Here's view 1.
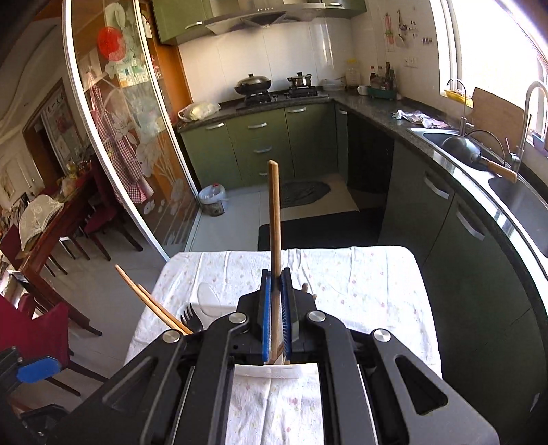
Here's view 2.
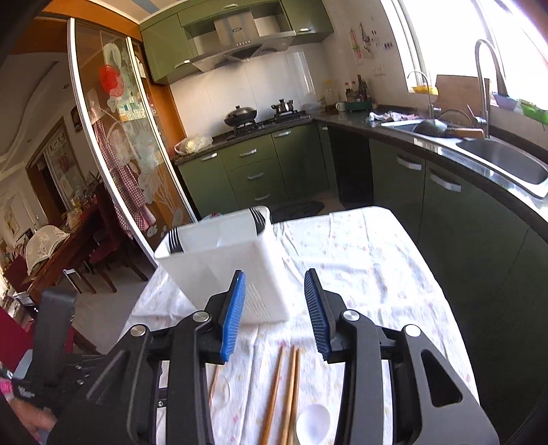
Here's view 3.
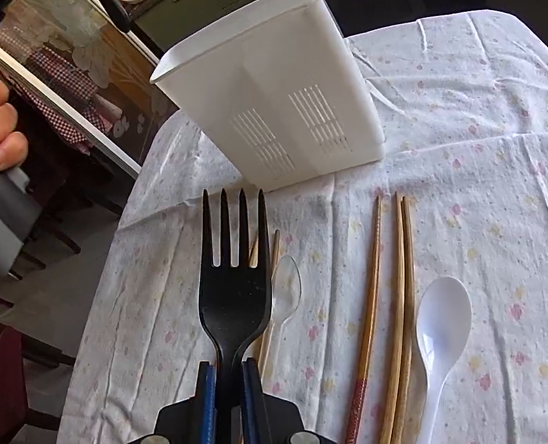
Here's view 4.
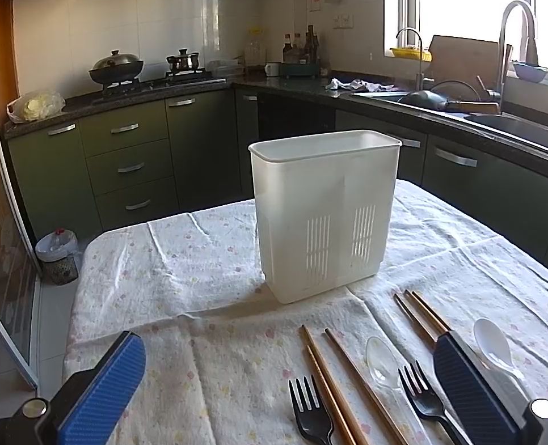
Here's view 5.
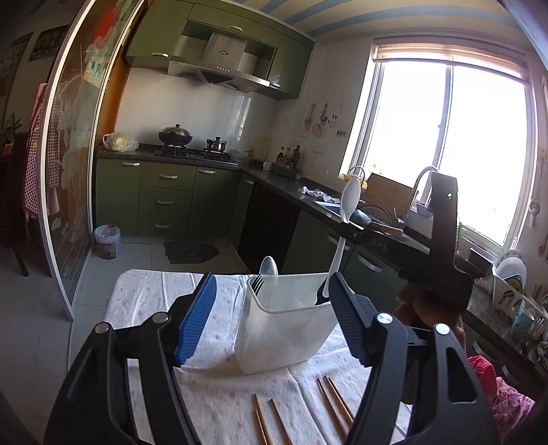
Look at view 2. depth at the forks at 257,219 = 0.23 meters
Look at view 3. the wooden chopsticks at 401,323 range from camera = 0.22 meters
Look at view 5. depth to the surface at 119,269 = 1.27 meters
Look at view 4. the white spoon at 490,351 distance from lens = 0.27 meters
